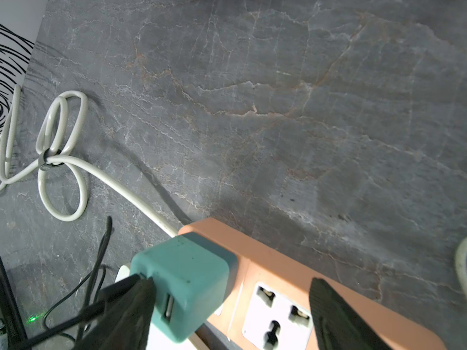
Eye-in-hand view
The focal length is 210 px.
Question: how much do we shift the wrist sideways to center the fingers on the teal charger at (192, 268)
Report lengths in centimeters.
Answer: Left 2.0 centimetres

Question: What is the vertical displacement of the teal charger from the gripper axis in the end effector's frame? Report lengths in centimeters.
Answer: Up 0.4 centimetres

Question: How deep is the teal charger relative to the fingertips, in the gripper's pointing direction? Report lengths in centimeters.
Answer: 0.7 centimetres

